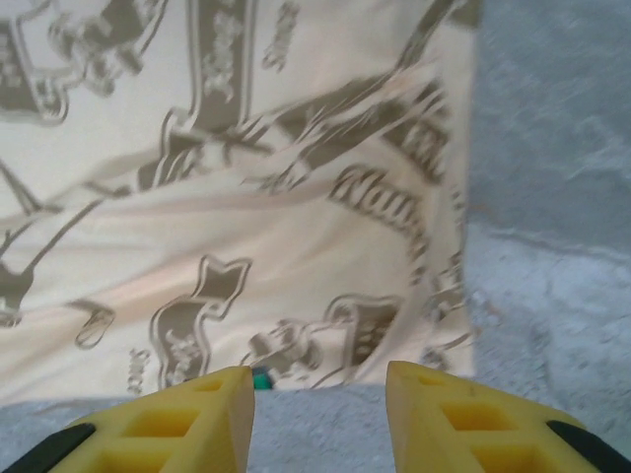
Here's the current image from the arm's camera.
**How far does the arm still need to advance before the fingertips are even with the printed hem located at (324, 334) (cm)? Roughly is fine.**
4 cm

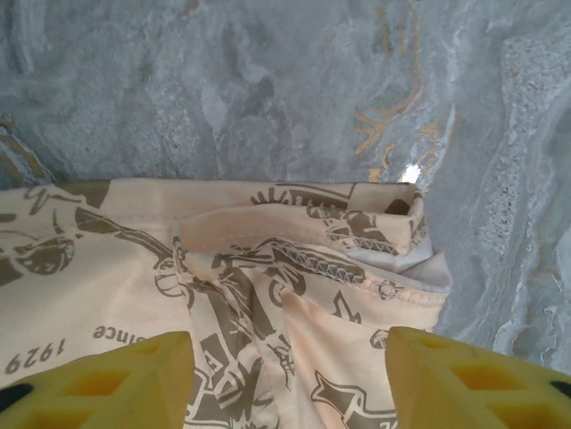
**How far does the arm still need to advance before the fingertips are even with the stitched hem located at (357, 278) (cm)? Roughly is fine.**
4 cm

